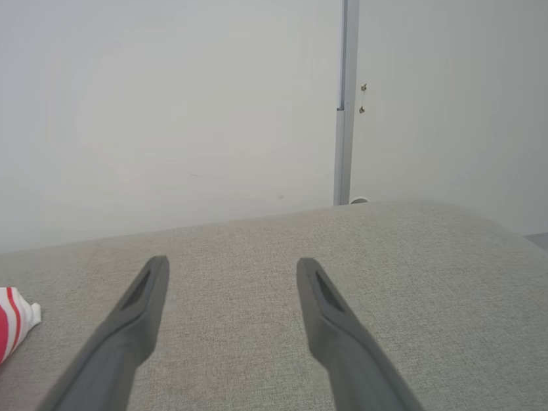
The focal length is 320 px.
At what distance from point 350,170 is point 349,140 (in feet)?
0.199

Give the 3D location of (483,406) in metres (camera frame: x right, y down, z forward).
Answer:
(0.119, 0.115, 0.198)

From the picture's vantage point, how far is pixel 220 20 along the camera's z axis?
1.543 feet

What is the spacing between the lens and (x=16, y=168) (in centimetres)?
47.7

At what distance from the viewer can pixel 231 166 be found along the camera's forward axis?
56.7 centimetres

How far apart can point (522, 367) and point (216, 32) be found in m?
0.502

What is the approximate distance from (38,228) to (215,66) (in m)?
0.417

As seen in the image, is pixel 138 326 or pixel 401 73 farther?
pixel 401 73

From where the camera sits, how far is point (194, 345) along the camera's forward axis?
23.4 cm

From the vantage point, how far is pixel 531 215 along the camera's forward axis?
2.584 feet

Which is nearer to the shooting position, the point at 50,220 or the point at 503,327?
the point at 503,327

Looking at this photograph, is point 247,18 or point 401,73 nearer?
point 247,18

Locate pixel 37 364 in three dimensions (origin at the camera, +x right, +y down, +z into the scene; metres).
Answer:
(-0.177, 0.120, 0.218)

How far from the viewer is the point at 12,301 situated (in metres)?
0.241

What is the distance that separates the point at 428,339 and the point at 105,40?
52.1cm

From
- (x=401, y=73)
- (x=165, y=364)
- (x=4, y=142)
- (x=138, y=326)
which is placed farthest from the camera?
(x=401, y=73)

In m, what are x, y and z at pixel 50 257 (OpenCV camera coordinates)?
(-0.273, 0.064, 0.363)

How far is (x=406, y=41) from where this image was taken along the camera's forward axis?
0.575m

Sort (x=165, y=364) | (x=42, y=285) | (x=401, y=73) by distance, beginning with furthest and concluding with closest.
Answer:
1. (x=401, y=73)
2. (x=42, y=285)
3. (x=165, y=364)

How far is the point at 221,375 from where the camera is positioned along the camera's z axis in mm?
213

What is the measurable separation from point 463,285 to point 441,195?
1.541ft

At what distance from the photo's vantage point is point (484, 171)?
0.715 meters

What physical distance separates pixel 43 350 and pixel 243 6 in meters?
0.490
